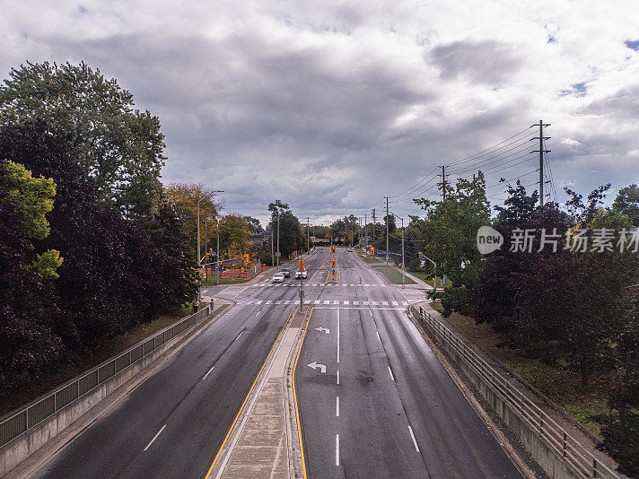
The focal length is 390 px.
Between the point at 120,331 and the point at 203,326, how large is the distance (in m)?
14.9

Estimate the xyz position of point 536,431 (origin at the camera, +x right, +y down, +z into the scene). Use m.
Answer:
(7.21, 6.39, 13.13)

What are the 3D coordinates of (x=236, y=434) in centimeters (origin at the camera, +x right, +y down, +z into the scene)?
(-311, 731, 1466)

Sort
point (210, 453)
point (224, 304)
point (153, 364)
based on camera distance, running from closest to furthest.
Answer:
point (210, 453) → point (153, 364) → point (224, 304)

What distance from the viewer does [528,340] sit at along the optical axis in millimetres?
17924

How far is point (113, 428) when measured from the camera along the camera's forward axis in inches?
609

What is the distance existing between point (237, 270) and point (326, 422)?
5477cm

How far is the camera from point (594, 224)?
16.5 m

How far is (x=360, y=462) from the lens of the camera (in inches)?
513

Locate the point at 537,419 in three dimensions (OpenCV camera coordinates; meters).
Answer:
(7.59, 6.28, 13.75)

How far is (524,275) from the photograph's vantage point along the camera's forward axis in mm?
17486

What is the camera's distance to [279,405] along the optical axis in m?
17.3

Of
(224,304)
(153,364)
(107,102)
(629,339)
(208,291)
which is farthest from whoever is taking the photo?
(208,291)

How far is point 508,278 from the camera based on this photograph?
66.8ft

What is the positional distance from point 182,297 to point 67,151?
721 inches

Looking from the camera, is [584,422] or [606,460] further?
[584,422]

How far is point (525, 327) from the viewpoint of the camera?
1651cm

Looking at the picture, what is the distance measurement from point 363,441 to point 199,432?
6209 millimetres

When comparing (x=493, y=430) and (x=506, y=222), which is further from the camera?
(x=506, y=222)

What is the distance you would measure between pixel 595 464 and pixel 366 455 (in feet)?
21.8

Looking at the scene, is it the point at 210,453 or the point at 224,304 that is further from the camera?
the point at 224,304

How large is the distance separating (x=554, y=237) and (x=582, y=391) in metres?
6.77

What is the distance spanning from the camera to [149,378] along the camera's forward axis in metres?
21.3
